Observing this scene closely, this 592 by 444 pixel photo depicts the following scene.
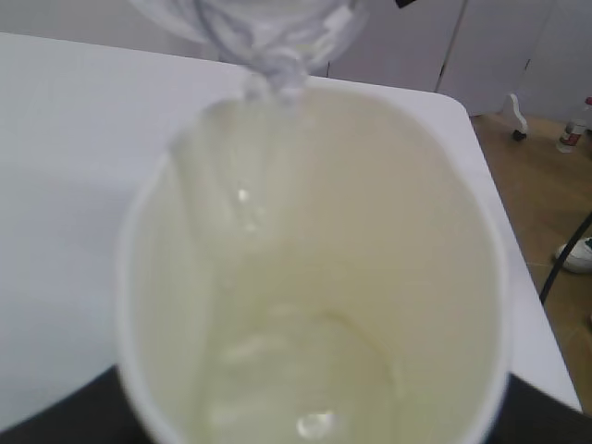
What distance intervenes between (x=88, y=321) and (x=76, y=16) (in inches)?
28.55

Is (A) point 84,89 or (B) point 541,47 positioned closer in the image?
(A) point 84,89

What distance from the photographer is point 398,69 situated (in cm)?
148.4

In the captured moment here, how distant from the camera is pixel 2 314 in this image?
223mm

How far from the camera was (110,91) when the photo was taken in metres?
0.40

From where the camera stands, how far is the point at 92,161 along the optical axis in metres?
0.32

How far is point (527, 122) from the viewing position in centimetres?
172.1

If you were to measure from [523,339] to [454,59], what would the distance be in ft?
4.62

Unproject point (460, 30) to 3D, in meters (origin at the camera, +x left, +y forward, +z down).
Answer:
(-0.507, 1.419, -0.544)

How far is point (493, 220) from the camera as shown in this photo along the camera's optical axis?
296 mm

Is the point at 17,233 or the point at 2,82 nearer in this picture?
the point at 17,233

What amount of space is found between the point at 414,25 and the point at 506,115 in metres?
0.51

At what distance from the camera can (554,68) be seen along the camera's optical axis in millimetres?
1551

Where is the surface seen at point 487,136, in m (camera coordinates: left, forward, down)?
(-0.684, 1.634, -0.251)

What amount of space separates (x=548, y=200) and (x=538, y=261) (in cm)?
29.0

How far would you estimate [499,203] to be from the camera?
12.99 inches

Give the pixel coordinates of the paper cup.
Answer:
[315,278]

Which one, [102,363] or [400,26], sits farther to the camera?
[400,26]
